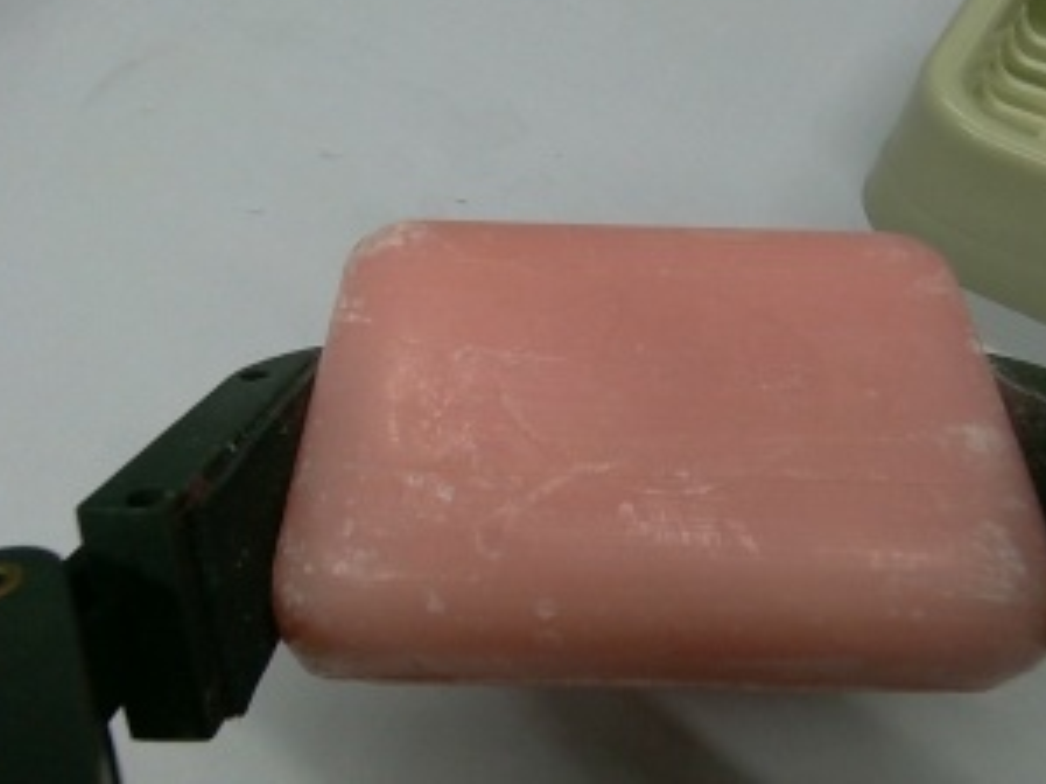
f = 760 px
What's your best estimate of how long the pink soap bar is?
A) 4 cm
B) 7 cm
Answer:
B) 7 cm
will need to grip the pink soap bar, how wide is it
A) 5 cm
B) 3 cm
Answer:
A) 5 cm
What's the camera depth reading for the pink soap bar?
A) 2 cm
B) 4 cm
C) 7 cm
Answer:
C) 7 cm
